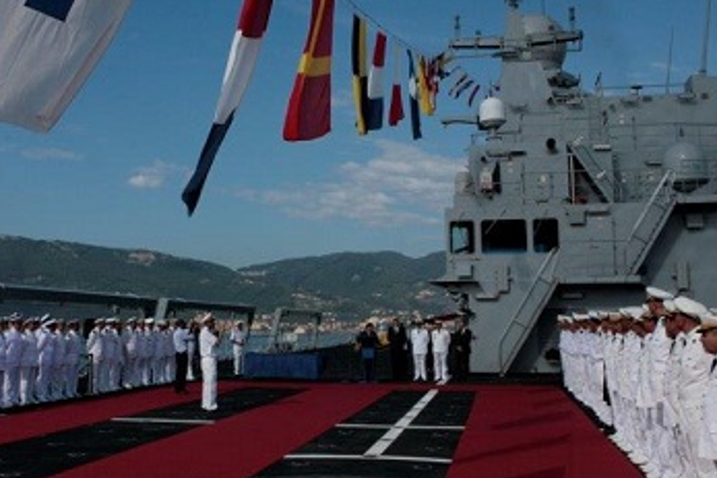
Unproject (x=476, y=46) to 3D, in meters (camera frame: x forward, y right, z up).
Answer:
(29.41, 4.02, 6.66)

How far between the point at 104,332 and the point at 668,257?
14.8 meters

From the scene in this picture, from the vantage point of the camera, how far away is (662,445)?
923cm

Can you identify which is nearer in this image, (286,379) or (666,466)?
(666,466)

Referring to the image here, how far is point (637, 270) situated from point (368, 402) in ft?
29.2

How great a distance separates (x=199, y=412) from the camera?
15.4 meters

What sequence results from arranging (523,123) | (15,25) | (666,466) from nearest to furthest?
(15,25) → (666,466) → (523,123)

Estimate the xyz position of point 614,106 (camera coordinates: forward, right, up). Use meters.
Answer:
(25.39, 7.44, 3.90)

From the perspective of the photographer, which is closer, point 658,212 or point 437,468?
point 437,468

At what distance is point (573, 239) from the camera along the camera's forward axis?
77.0ft

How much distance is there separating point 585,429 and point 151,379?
12739 millimetres

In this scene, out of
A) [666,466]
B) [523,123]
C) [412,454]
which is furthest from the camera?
[523,123]

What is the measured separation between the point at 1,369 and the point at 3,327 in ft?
2.62

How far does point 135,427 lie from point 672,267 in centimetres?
1565

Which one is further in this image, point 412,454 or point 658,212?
point 658,212

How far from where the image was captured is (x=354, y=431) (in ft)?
43.0

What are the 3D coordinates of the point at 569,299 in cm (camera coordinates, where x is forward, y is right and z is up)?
(2360, 566, -161)

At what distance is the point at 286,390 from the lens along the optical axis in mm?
20794

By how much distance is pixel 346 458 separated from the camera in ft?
34.7

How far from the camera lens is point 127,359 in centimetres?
2086

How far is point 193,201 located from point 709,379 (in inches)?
197

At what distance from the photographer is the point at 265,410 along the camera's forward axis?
623 inches

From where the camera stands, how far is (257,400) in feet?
58.7
